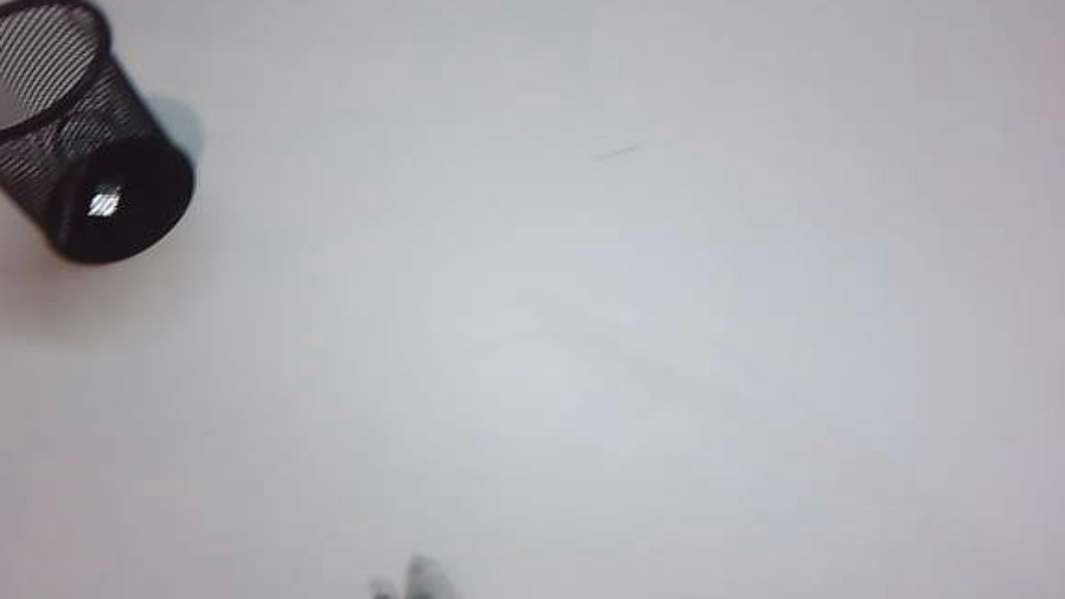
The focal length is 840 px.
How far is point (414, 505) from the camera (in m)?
0.342
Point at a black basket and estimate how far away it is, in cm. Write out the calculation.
Location: (23, 88)
Edge pixels: (4, 188), (121, 71)
Size in pixels = √((121 − 4)² + (188 − 71)²) = 165 px
Real size ≈ 7.5 cm
Distance from the camera = focal length × real size ÷ size in pixels = 840 × 7.5 ÷ 165 = 38.2 cm
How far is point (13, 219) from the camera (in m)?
0.464
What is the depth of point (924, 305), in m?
0.354
